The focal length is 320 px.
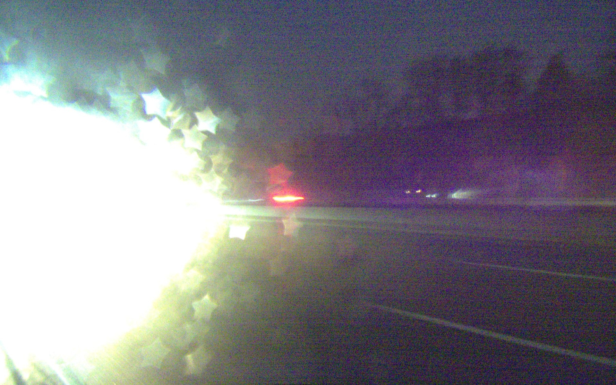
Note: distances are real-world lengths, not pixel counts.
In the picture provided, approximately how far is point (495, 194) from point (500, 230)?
2442 centimetres

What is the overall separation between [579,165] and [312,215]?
2921 cm

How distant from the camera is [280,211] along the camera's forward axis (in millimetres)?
18414

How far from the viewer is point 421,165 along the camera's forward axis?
4062cm

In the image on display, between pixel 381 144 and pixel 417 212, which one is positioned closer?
pixel 417 212

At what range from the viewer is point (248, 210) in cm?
2041

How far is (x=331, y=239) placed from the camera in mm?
11155

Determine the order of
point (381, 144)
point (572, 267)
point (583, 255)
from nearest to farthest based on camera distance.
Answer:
point (572, 267) < point (583, 255) < point (381, 144)

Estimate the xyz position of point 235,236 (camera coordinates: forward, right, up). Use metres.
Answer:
(12.18, -2.58, -1.68)

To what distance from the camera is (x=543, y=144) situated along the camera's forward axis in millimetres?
34831

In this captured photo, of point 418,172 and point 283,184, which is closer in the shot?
point 418,172

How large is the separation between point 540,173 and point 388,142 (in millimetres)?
18398

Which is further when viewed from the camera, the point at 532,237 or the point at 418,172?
the point at 418,172

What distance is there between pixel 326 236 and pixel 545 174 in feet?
98.2

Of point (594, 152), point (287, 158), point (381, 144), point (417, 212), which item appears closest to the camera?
point (417, 212)

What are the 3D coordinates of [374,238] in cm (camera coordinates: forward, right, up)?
(1120, 250, -160)

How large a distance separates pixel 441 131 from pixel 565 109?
45.1 ft

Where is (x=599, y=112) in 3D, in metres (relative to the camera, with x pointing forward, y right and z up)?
(35.07, 32.49, 8.37)

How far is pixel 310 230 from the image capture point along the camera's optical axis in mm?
14293

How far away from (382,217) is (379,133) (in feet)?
149

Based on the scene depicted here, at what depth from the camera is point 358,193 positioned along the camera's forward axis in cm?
4328

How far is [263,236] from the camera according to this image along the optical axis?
40.2 feet

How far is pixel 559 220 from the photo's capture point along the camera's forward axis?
1000 centimetres
